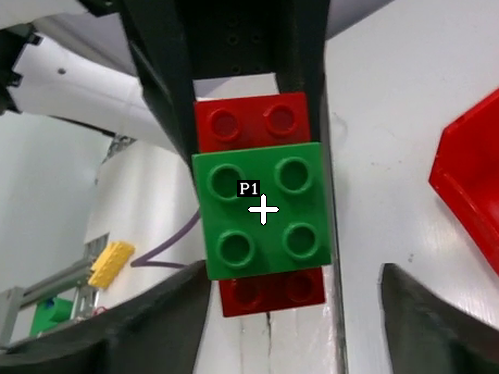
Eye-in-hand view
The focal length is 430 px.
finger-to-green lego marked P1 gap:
4.6 cm
